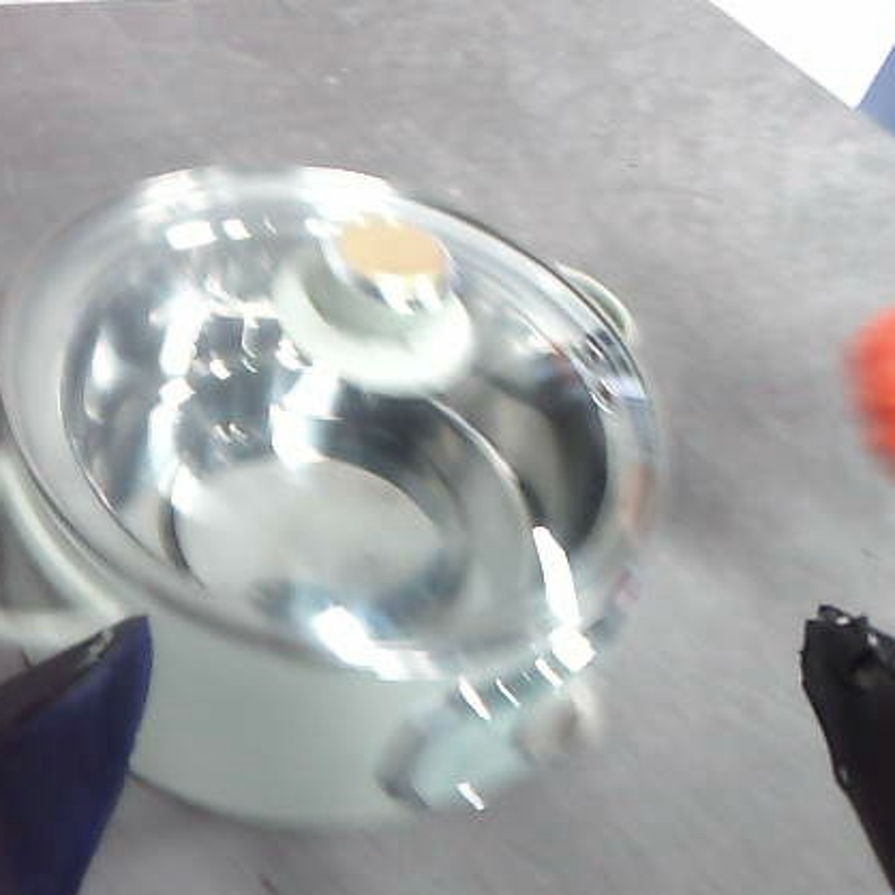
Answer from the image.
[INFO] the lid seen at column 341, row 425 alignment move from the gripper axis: 3 in left; 4 in down
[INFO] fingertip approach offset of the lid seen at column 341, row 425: 14 in
